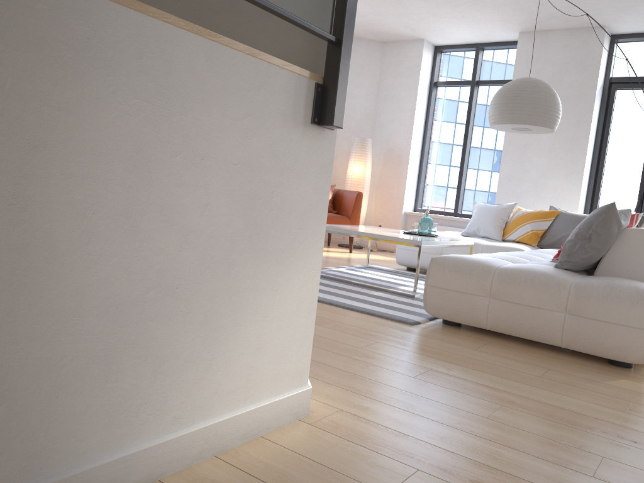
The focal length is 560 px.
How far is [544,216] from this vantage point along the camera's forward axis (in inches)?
226

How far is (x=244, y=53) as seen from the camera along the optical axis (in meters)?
1.37

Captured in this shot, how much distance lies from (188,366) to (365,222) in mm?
7049

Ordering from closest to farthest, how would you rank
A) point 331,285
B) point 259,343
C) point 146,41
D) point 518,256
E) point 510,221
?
point 146,41
point 259,343
point 518,256
point 331,285
point 510,221

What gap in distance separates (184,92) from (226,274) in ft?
1.51

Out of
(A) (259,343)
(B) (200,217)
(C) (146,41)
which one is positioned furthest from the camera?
(A) (259,343)

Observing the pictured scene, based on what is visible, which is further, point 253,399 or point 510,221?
point 510,221

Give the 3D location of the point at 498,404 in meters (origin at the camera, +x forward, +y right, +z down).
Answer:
(2.12, 0.67, 0.62)

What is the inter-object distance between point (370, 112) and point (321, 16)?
6.82m

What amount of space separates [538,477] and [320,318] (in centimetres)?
179

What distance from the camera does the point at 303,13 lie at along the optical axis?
147 cm

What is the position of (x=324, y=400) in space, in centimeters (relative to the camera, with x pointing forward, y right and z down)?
(195, 1, 56)

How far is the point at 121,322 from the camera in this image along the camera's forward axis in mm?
1188

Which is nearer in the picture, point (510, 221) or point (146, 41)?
point (146, 41)

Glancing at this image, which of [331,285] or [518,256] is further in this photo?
[331,285]

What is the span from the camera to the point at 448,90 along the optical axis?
8.04m

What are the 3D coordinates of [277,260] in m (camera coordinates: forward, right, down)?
(1.58, -0.13, 0.05)

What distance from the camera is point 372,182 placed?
8241mm

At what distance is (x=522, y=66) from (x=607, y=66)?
971mm

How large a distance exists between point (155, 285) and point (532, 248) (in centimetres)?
493

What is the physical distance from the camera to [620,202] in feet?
22.2

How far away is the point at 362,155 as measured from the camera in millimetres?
7727

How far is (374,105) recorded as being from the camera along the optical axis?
819 cm
